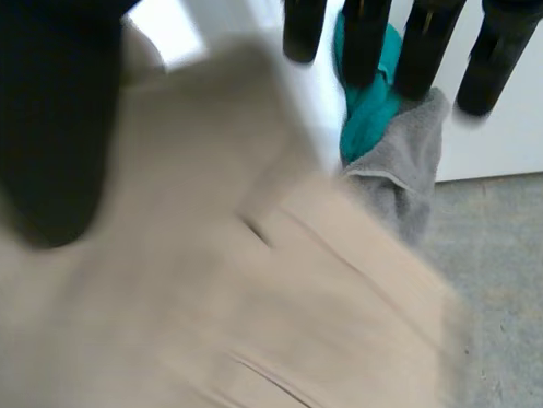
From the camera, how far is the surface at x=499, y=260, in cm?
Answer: 70.6 cm
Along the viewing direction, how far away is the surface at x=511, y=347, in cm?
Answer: 60.6 cm
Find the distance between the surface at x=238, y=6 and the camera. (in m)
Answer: 0.301 m
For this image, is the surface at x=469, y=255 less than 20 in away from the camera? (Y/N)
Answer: N
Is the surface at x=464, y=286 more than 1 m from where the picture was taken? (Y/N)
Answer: N
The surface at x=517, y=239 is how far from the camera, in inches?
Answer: 28.3 in
